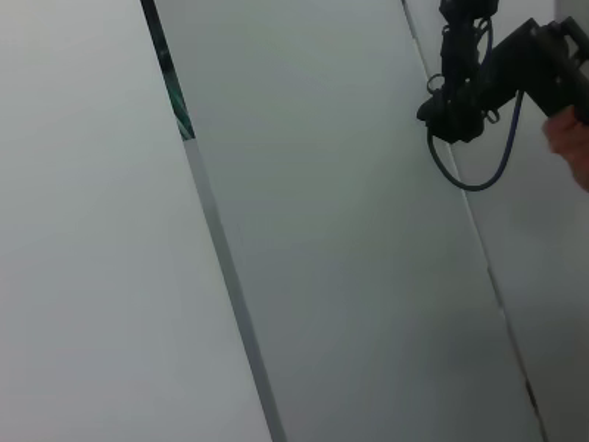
Estimate how far pixel (x=491, y=348) lies from pixel (x=195, y=286) in the physical scene. Use cm. Number only. 66
I wonder if pixel (x=256, y=344) is further away from the camera than pixel (x=195, y=286). (yes/no) Yes.
Pixel (x=477, y=346) is less than 80 centimetres from camera, true? (yes/no) No.
How far off is pixel (x=348, y=400) from whoever took this picture (cm)? Number only. 137
Say the depth of pixel (x=448, y=348). Use cm. Number only. 138
In this picture, how far from the camera is pixel (x=491, y=348) (cm)? Number only. 139
Camera-to-pixel (x=488, y=428) range (cm)? Number only. 139
